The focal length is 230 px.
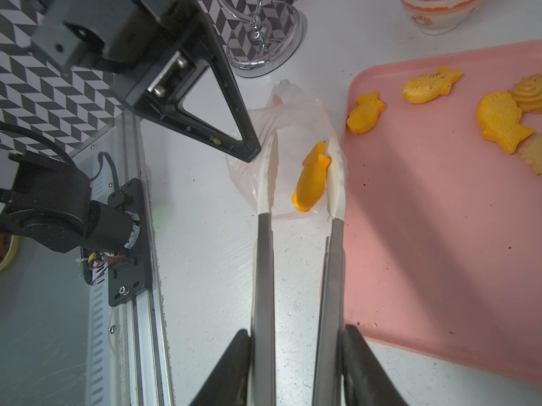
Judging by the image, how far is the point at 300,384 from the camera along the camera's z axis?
207 millimetres

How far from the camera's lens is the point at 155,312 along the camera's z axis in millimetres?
305

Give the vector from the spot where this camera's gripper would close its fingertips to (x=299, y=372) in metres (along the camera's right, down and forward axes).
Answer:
(0.022, 0.098, 0.118)

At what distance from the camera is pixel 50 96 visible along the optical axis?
479 mm

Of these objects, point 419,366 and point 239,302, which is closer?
point 419,366

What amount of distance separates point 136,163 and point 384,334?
18.47 inches

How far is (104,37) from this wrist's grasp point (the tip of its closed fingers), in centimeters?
15.2

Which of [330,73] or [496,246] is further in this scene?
[330,73]

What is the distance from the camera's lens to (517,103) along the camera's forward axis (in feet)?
0.720

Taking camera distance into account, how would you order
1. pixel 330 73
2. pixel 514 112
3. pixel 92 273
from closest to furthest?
1. pixel 514 112
2. pixel 330 73
3. pixel 92 273

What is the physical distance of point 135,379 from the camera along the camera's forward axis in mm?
281

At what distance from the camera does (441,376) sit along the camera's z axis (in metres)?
0.170

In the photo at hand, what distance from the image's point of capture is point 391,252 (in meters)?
0.217

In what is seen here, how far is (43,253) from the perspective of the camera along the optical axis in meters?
0.445

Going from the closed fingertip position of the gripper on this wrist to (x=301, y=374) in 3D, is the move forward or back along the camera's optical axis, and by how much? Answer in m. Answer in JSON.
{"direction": "forward", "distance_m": 0.117}

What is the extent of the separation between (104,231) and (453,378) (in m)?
0.404

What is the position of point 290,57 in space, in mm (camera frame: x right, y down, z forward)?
(36, -233, 398)

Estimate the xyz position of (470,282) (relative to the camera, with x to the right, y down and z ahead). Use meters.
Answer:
(0.171, 0.064, 0.184)

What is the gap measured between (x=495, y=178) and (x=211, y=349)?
338 mm

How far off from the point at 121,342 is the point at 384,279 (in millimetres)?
340

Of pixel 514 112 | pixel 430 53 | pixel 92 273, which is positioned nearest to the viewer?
pixel 514 112

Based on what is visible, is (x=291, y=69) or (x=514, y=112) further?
(x=291, y=69)

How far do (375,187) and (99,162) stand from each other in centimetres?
53.3

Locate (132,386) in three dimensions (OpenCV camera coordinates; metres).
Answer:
(-0.169, 0.211, 0.279)

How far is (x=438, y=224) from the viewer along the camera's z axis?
21.1cm

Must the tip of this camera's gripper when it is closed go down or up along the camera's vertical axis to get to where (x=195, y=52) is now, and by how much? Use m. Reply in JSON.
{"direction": "up", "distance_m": 0.136}

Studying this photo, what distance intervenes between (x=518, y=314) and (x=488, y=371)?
0.157 ft
